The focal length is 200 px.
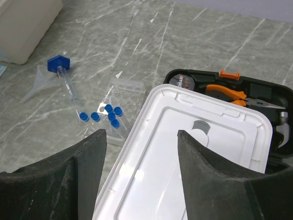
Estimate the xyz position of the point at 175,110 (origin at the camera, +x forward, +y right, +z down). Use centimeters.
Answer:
(37.1, 5.4, 0.0)

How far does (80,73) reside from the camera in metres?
0.49

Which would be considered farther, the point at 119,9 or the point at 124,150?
the point at 119,9

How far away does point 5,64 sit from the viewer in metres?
0.54

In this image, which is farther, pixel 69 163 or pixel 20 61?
pixel 20 61

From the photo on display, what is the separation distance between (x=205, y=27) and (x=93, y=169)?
0.50 m

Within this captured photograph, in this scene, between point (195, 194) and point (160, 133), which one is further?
point (160, 133)

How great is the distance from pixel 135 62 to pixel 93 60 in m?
0.11

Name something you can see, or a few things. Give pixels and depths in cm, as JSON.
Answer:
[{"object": "illegible label", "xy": [178, 82], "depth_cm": 41.1}]

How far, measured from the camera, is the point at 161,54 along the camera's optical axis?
0.49m

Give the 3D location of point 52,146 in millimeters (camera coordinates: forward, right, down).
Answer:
(415, -195, 76)

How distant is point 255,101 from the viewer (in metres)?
0.38

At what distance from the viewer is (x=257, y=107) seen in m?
0.37

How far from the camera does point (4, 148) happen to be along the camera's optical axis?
0.43 meters

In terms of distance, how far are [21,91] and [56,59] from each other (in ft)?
0.42

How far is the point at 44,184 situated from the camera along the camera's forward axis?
0.204 feet

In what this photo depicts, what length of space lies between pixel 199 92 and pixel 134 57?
190 mm

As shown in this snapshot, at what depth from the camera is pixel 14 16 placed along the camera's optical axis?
0.45m
